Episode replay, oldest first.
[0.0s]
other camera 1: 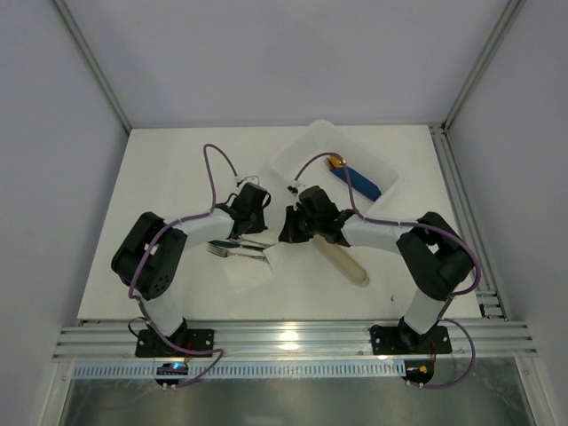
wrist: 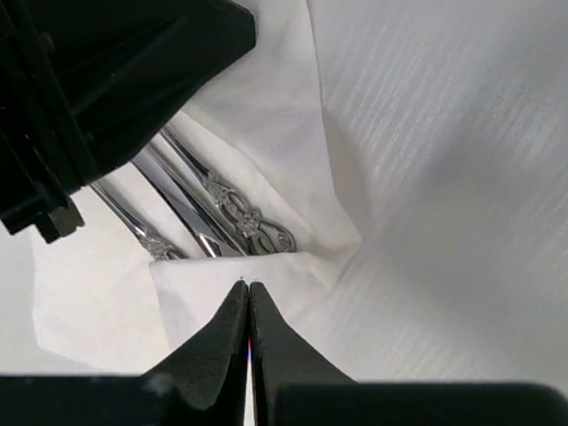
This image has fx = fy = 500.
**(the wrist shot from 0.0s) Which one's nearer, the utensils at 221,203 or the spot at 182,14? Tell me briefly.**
The nearer one is the spot at 182,14.

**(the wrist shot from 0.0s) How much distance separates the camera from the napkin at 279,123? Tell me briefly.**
The napkin at 279,123 sits about 18.1 cm away.

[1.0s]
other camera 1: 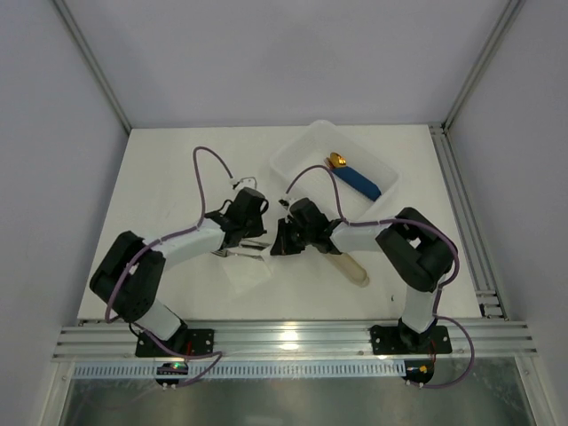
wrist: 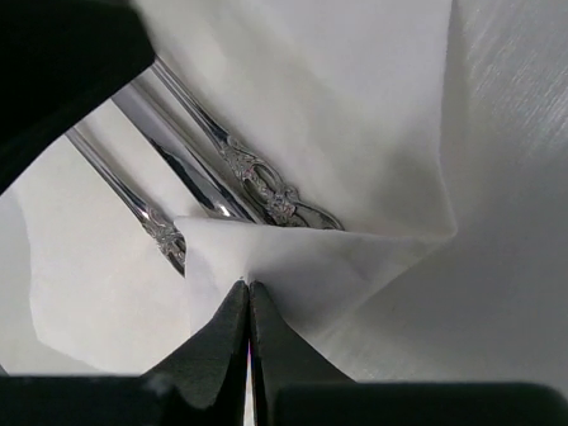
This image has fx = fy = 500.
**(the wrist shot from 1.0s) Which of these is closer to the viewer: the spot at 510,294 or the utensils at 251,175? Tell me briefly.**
Should be the spot at 510,294.

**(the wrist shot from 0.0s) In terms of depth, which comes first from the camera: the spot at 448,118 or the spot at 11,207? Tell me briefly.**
The spot at 11,207 is nearer.

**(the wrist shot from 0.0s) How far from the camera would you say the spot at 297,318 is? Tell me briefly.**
Maybe 19.0 cm.

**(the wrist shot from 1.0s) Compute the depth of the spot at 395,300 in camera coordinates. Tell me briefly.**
The camera is 13.0 cm from the spot at 395,300.

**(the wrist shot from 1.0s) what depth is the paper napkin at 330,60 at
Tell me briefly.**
It's 12.7 cm away.

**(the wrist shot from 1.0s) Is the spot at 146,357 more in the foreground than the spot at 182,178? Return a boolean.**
False

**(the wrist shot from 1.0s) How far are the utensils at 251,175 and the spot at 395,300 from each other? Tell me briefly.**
Roughly 5.4 cm in a straight line.

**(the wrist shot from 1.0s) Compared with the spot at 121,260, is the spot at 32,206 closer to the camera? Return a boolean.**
False

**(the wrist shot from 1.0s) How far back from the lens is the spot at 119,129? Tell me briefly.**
17.8 cm.

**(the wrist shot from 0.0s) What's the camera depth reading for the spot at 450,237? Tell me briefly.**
It's about 15.7 cm away.

